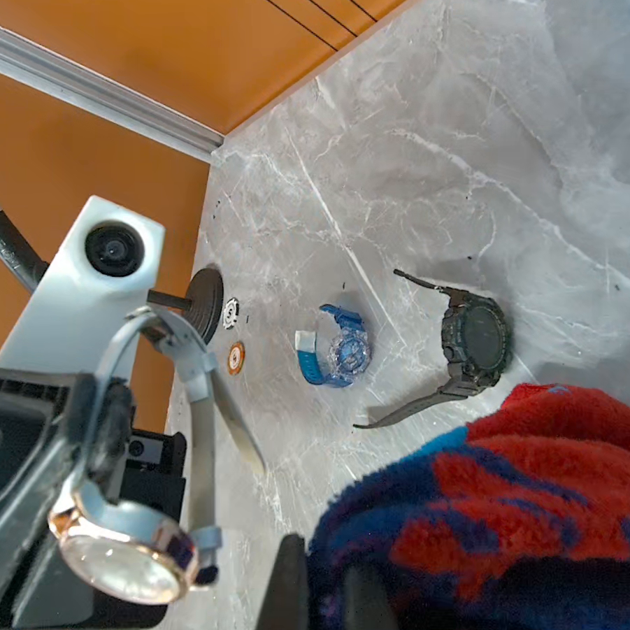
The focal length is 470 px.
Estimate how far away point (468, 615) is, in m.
0.086
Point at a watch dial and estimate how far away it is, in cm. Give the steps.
Location: (482, 333)
Endpoints: (480, 306), (486, 368)
Size in the image = √((486 - 480)² + (368 - 306)²) = 62 px
Physical size ≈ 3.7 cm
Distance from the camera = focal length · physical size / size in the image = 470 · 3.7 / 62 = 28.0 cm
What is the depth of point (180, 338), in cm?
12.5
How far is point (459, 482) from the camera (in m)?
0.101
